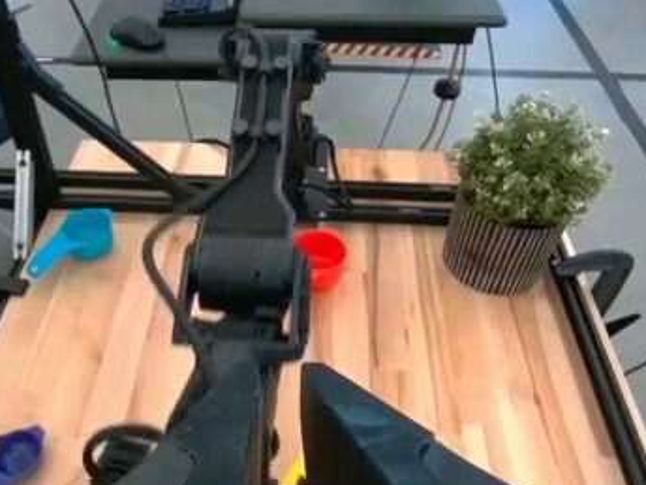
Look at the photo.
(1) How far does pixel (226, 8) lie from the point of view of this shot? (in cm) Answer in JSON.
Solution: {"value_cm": 121.3}
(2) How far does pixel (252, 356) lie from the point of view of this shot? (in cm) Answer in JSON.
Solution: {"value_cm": 35.3}
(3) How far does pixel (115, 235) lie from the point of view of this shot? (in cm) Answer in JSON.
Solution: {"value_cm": 86.0}
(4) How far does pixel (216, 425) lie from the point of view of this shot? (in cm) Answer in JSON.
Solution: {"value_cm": 7.6}
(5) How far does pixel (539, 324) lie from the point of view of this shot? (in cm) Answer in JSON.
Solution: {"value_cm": 80.7}
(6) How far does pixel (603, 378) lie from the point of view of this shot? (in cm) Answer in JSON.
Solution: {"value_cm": 73.7}
